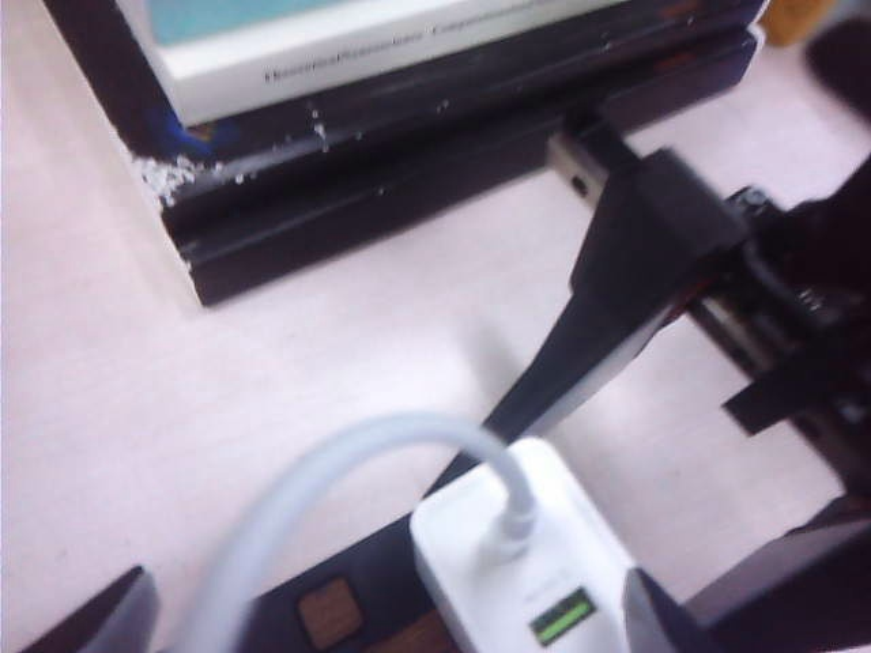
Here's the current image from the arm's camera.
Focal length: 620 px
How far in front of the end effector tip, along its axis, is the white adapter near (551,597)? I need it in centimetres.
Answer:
Roughly 1.0 centimetres ahead of the tips.
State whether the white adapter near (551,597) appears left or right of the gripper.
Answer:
Should be right.
